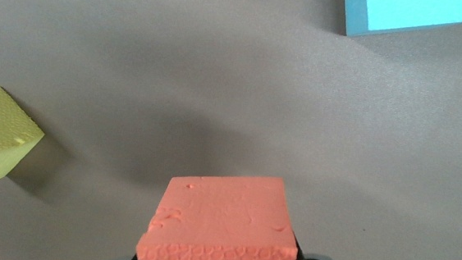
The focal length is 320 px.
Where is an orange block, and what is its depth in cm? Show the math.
Location: (218, 251)
Opposite edges: (137, 246), (295, 246)
Size in the image = 295 - 137 = 158 px
Physical size ~ 5.8 cm
Distance = focal length * physical size / size in the image = 320 * 5.8 / 158 = 11.7 cm
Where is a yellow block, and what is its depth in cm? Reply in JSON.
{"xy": [10, 134], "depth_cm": 25.4}
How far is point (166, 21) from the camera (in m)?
0.256
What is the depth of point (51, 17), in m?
0.263
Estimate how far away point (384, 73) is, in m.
0.249
